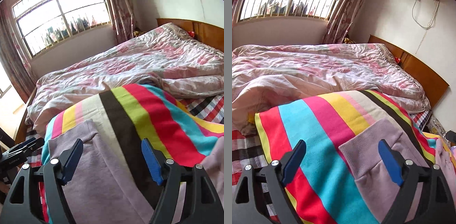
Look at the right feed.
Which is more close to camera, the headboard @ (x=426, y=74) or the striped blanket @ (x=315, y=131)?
the striped blanket
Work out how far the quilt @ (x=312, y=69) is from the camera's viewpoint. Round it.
0.53m
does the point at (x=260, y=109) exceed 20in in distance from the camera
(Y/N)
N
